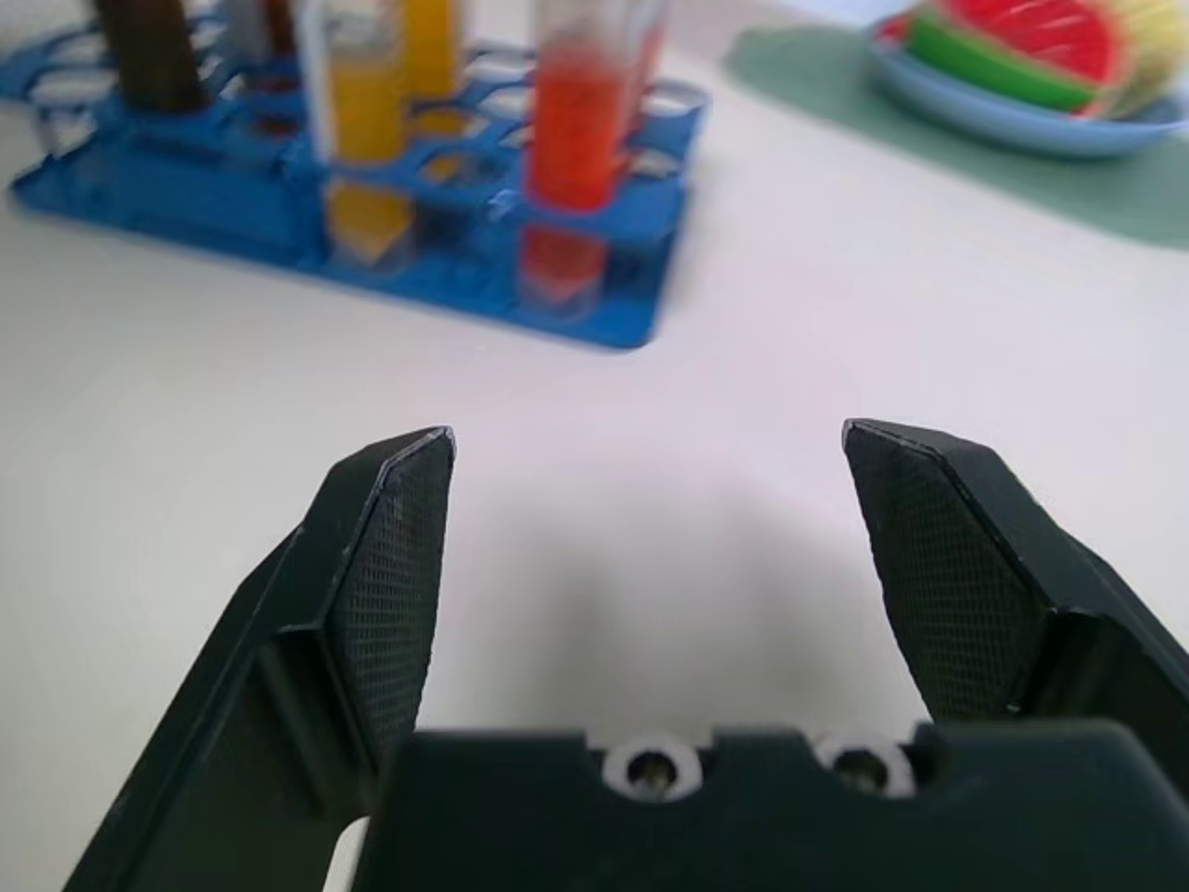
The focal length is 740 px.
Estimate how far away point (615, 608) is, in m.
0.17
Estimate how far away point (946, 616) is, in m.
0.08
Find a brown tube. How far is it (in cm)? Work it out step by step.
Location: (145, 32)
Edges: (116, 62), (190, 44)
Apparent size = √((190 - 116)² + (62 - 44)²) = 76 px
True size ≈ 2.3 cm
Depth = focal length × true size / apparent size = 740 × 2.3 / 76 = 22.4 cm
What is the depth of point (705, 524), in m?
0.19
